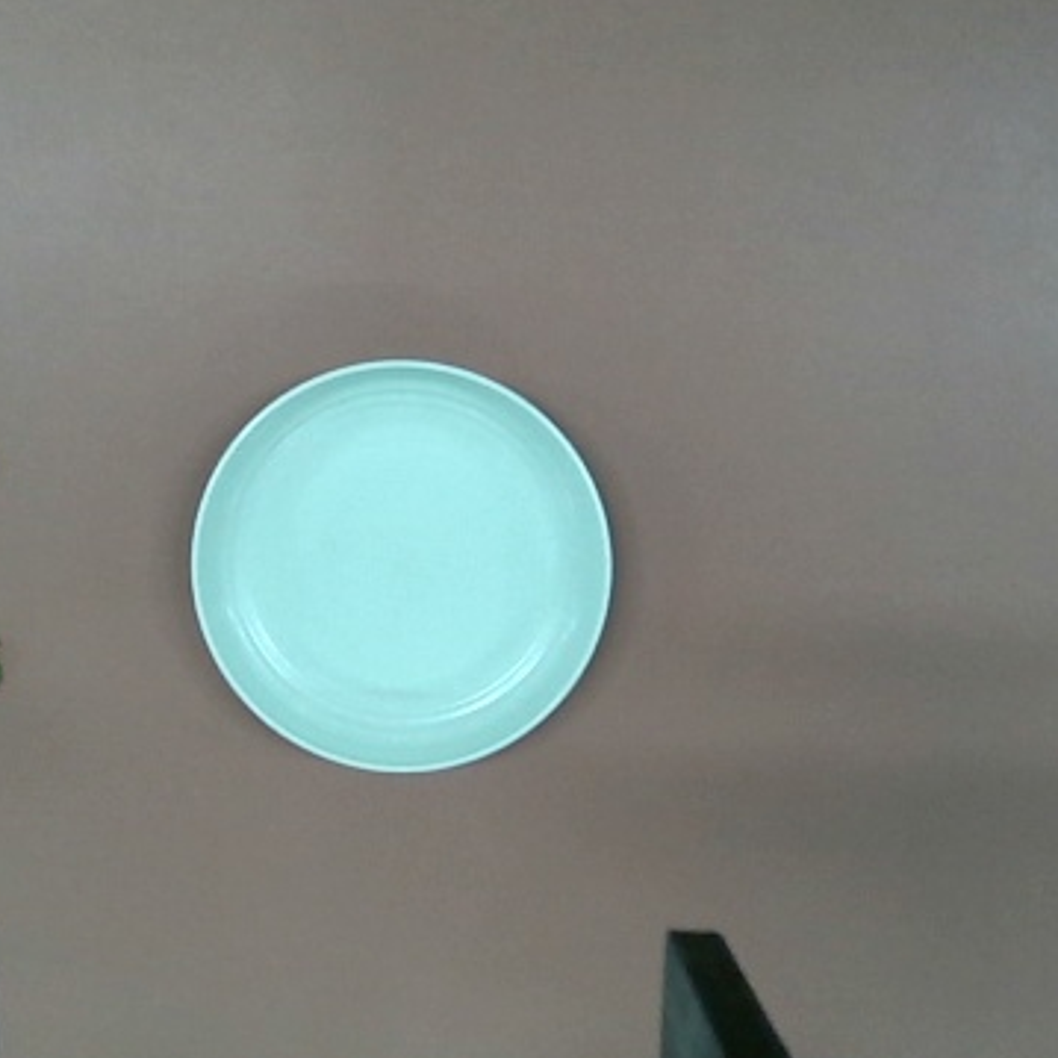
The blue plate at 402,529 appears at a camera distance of 55.7 cm.
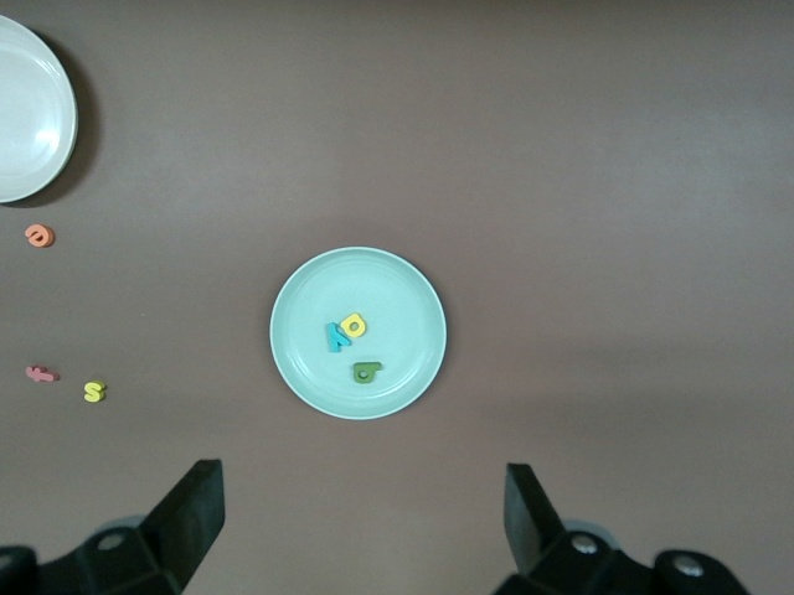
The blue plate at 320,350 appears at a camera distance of 56.4 cm.
